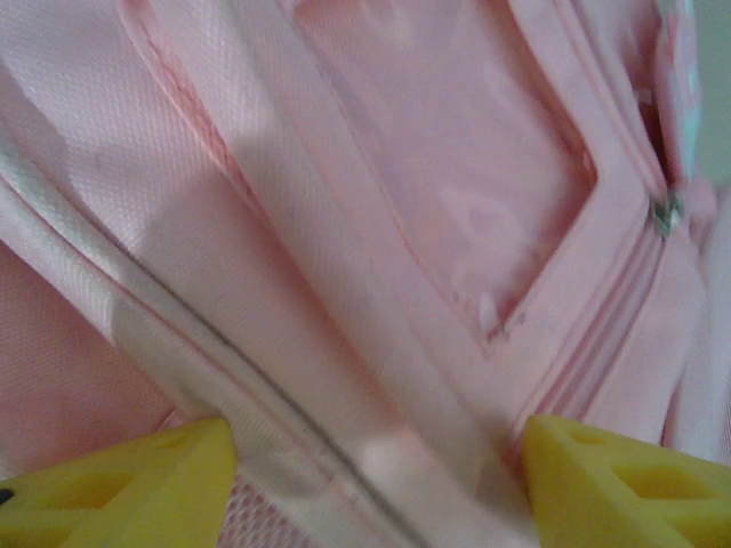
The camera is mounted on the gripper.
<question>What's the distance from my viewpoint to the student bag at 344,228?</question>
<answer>The student bag at 344,228 sits about 83 mm away.</answer>
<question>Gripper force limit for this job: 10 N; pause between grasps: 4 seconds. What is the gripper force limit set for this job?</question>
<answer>The gripper force limit is 10 N.</answer>
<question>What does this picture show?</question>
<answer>It shows a close-up of what looks like a pink bag with zips and a clear window, with your yellow gripper fingers in front of it.</answer>
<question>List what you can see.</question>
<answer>A pink fabric bag with zips, a clear plastic window and mesh, and two yellow gripper fingers.</answer>
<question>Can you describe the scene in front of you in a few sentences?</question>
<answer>I'm looking very closely at a pink fabric item that looks like a bag, with raised seams, zips and a clear plastic window. Two yellow gripper fingers reach in from the bottom corners. The view is slightly blurry, and a small patch of plain greenish-grey background shows at the top right.</answer>
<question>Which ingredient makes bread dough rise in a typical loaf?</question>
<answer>Yeast.</answer>
